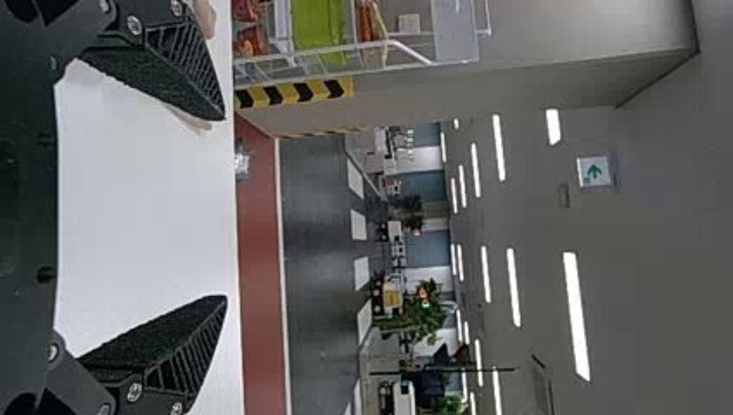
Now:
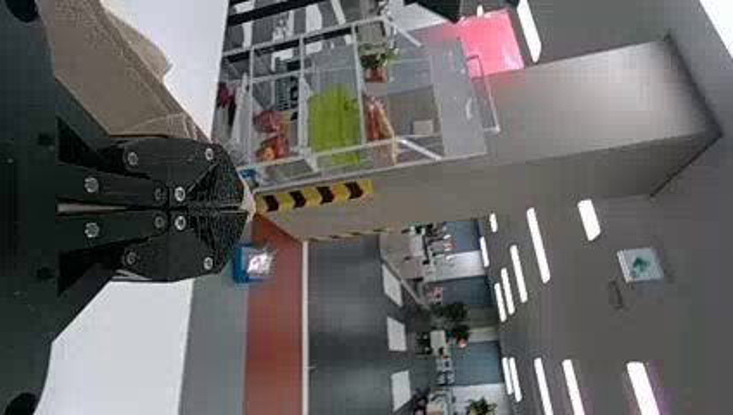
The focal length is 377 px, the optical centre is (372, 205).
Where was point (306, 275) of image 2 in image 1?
[279, 172]
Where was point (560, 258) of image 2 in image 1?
[519, 160]
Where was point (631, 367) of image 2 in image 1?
[566, 256]
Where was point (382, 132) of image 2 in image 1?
[375, 31]
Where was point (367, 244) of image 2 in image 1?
[334, 140]
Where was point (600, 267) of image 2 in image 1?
[556, 170]
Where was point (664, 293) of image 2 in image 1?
[610, 197]
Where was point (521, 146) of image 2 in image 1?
[509, 51]
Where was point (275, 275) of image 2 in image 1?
[250, 173]
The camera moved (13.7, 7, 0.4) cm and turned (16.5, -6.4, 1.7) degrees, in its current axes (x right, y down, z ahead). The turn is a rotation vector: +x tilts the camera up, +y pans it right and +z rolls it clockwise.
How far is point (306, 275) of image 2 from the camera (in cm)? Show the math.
Match in image 1: (279, 172)
Lens distortion: small
With the camera's turn undone = (279, 172) rotated by (-16.5, 6.4, -1.7) degrees = (322, 283)
Shift in x = 322 - 306 = 16 px
Pixels from centre = 322 - 372 = -50 px
Depth = (focal length · move right - pixels from centre · move ahead) / shift = (377 · 13.7 - (-50) · 0.4) / 16 = (5164.9 - (-20)) / 16 = 5184.9 / 16 = 324.1 cm
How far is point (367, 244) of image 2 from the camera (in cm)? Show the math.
Match in image 1: (334, 140)
Lens distortion: small
With the camera's turn undone = (334, 140) rotated by (-16.5, 6.4, -1.7) degrees = (376, 250)
Shift in x = 376 - 367 = 9 px, too small to triangulate
Depth ≈ 592.6 cm
